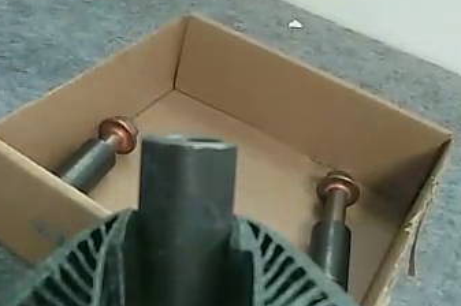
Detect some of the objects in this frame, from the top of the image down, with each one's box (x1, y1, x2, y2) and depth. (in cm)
copper bolt: [98, 116, 138, 156], 30.5 cm
copper bolt: [316, 171, 361, 224], 30.3 cm

